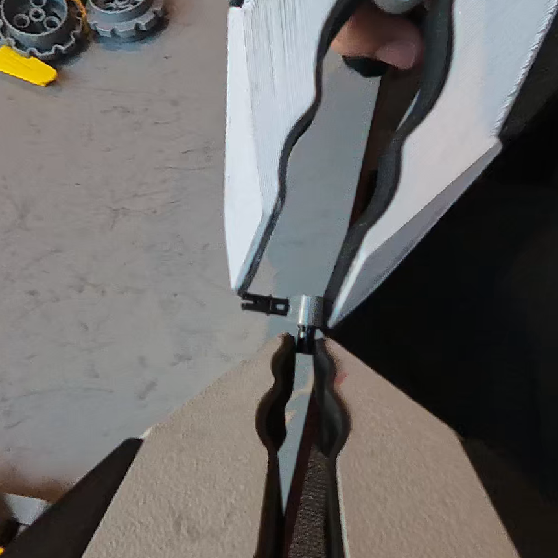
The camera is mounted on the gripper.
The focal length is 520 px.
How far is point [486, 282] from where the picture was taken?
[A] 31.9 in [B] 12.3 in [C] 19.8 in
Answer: B
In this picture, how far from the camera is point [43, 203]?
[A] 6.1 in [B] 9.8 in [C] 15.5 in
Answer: B
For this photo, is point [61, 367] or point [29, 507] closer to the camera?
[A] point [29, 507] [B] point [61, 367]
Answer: A
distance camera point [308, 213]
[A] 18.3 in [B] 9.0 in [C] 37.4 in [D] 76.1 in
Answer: B
